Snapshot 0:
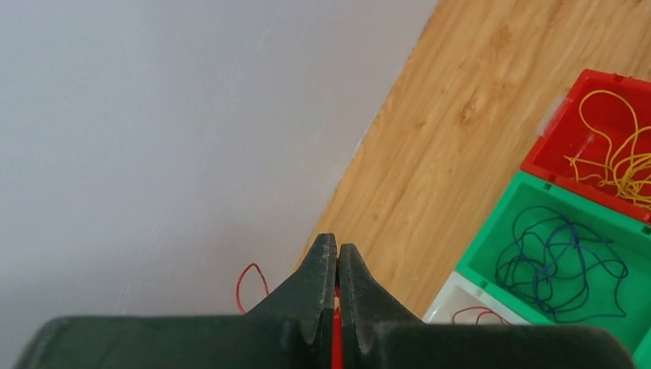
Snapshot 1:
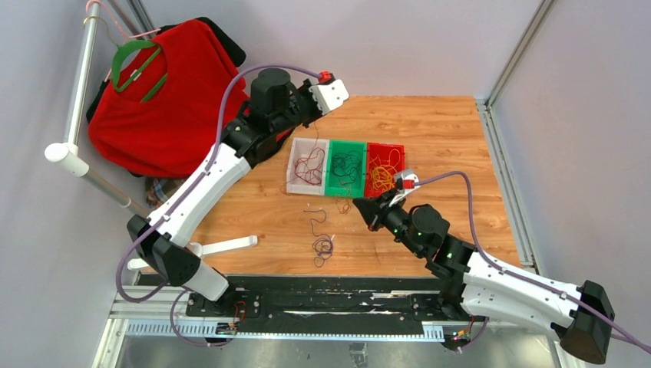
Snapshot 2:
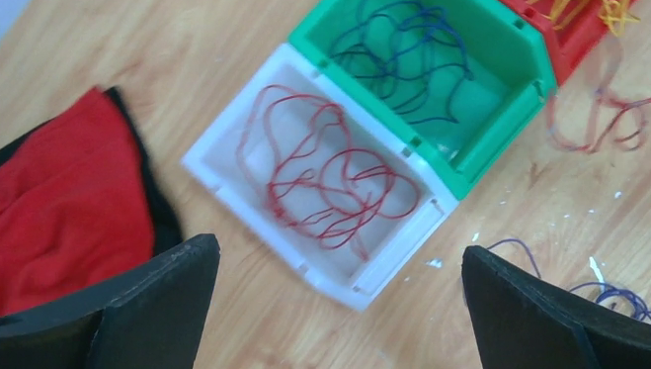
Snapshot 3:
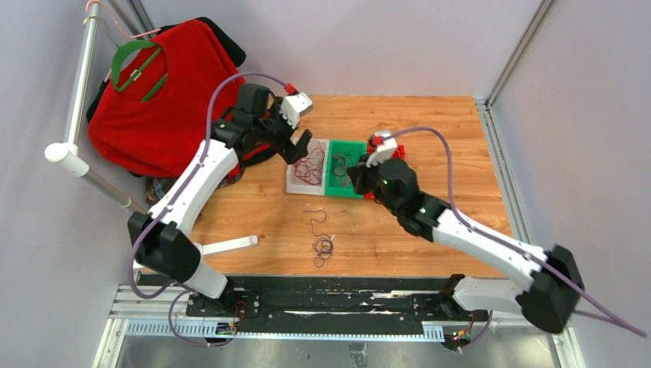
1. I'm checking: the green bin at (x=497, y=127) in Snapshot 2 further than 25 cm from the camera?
Yes.
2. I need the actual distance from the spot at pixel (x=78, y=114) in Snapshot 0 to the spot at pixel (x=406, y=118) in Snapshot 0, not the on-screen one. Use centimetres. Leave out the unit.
42.6
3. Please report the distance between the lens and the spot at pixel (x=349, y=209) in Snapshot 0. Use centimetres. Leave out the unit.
65.0
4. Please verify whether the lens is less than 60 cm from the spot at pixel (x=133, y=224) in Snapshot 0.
Yes.
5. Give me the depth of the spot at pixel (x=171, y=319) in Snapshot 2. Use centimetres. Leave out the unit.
11.1
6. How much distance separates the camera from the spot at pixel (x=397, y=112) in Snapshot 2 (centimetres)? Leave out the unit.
38.1
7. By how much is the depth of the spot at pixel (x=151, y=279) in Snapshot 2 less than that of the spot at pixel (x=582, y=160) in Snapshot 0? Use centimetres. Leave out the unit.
35.0
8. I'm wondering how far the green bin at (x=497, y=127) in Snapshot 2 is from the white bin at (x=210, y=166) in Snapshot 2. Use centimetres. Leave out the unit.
22.4
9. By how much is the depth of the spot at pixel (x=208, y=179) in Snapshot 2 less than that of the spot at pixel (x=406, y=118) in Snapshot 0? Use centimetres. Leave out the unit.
32.3
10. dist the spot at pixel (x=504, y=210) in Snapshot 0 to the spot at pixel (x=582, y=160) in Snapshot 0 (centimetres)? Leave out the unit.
11.8
